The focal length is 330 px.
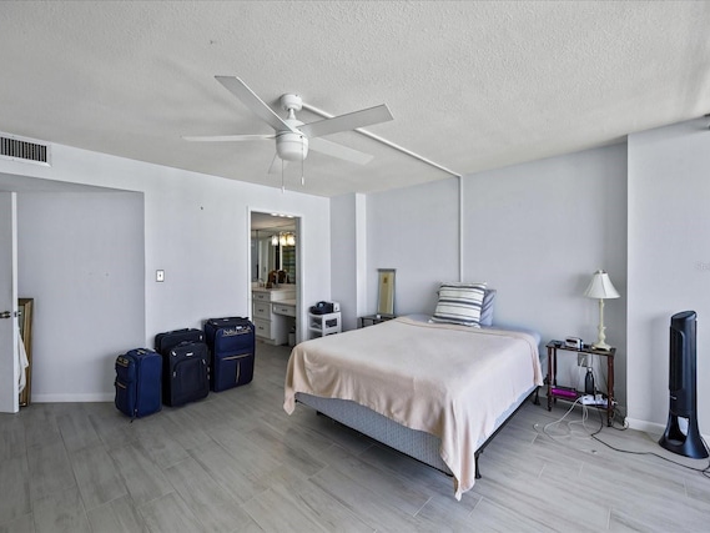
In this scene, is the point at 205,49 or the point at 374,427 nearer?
the point at 205,49

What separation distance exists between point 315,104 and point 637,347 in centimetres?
316

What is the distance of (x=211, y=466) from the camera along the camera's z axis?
2.21 meters

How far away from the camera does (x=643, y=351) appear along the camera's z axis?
2742mm

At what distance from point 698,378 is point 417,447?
2.25 m

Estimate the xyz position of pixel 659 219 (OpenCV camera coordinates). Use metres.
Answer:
(2.41, -0.38, 2.69)

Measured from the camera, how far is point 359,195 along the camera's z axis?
16.2 ft

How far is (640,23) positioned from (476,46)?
687 millimetres

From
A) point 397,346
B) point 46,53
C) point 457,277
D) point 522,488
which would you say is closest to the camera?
point 46,53

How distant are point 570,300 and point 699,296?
2.92ft

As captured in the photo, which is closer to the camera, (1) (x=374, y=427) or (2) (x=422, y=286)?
(1) (x=374, y=427)

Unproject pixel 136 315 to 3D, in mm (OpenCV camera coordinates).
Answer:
(-2269, 504, 3285)

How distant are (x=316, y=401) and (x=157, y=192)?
267 centimetres

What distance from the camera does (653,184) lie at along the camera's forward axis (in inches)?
107

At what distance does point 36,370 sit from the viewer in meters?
3.16

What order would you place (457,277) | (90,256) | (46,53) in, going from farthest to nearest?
(457,277) > (90,256) > (46,53)

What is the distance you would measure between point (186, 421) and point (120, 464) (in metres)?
0.66

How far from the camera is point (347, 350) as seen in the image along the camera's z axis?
2.60 meters

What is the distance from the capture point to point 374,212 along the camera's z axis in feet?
16.3

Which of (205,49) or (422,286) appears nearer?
(205,49)

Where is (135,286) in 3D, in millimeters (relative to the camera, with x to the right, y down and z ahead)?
(-2288, 208, 3294)

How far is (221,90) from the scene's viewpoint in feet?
6.27

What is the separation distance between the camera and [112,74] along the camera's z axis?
1.73 meters
